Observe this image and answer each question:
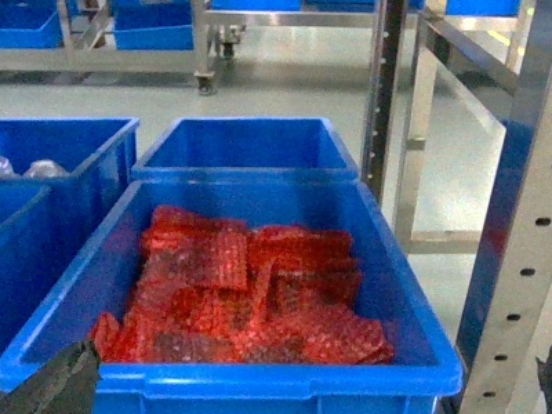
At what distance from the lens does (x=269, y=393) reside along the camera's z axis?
0.383 m

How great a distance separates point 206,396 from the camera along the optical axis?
38.1cm

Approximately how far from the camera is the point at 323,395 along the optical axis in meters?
0.400

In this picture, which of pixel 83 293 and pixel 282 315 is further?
pixel 282 315

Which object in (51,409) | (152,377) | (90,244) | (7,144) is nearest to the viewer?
(51,409)

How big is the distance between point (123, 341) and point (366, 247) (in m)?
0.333

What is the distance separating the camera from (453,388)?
399 mm

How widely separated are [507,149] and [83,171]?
2.102 feet

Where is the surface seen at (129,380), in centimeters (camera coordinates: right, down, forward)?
(-10.3, 12.1, 38.1)

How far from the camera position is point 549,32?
0.391 metres

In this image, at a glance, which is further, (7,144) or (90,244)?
(7,144)

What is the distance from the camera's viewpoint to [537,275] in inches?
18.45

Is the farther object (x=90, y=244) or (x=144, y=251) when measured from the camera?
(x=144, y=251)

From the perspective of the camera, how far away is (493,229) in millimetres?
486

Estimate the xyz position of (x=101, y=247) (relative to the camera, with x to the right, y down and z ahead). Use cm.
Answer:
(-19.1, 4.5, 60.3)

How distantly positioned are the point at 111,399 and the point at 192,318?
21.4 cm

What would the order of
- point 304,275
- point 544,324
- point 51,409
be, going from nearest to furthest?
point 51,409 → point 544,324 → point 304,275

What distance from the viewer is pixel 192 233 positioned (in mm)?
782

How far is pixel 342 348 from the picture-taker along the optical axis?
1.787ft

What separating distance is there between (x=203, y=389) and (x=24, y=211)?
0.444 meters

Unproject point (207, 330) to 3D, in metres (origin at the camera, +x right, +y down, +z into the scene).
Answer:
(-0.074, 0.134, 0.593)

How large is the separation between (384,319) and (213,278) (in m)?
0.217

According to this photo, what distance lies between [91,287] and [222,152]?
0.718 meters
